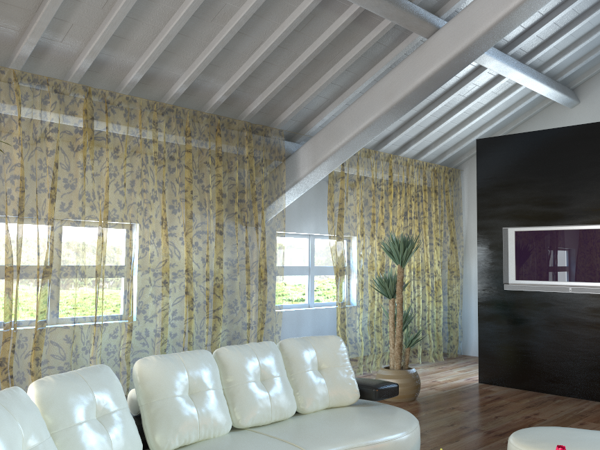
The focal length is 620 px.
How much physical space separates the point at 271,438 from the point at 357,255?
9222 mm

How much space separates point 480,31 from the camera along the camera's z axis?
4.90 meters

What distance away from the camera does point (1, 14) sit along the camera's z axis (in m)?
4.02

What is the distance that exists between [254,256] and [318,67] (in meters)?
5.64

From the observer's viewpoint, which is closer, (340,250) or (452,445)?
(452,445)

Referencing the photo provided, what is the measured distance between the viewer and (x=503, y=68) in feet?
20.2

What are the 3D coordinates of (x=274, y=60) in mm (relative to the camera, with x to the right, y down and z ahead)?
(-222, -1428, 5319)

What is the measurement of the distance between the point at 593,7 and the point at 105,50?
15.6 ft

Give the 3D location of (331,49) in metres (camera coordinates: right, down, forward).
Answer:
(0.28, -1.56, 5.43)

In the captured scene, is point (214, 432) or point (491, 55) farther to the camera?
point (491, 55)

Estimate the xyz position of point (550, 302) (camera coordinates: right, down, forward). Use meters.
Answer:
(2.45, 0.76, 5.99)

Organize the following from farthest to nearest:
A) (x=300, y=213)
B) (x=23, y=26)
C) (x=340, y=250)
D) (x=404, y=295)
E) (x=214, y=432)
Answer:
1. (x=340, y=250)
2. (x=404, y=295)
3. (x=300, y=213)
4. (x=23, y=26)
5. (x=214, y=432)

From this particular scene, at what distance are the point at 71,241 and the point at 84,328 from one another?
1.38 m

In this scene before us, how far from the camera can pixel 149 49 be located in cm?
469

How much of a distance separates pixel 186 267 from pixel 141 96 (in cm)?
779

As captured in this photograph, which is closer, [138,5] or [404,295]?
[138,5]

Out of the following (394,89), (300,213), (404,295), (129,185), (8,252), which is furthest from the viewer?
(8,252)

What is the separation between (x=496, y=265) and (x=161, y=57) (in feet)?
12.9

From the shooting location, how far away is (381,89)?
5.57 m

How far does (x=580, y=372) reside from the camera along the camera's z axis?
18.9ft

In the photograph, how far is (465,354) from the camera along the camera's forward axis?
8.44 m

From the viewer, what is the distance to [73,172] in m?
9.79

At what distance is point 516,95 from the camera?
7.36m
